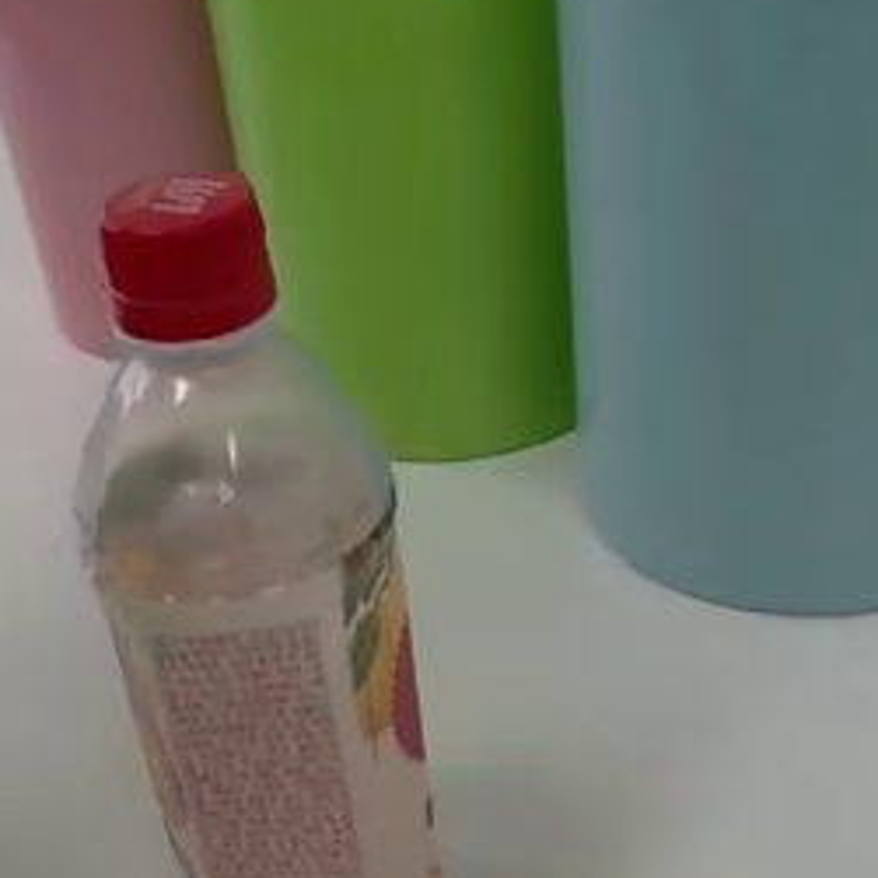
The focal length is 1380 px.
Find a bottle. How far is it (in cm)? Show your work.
Pixel: (264, 613)
Edge pixels: (110, 626), (404, 578)
Size in pixels = √((404 - 110)² + (626 - 578)²) = 298 px
Actual size ≈ 6.2 cm
Distance = focal length × actual size / size in pixels = 1380 × 6.2 / 298 = 28.7 cm
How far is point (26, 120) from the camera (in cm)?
60.5
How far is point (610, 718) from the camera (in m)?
0.418
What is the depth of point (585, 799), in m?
0.393
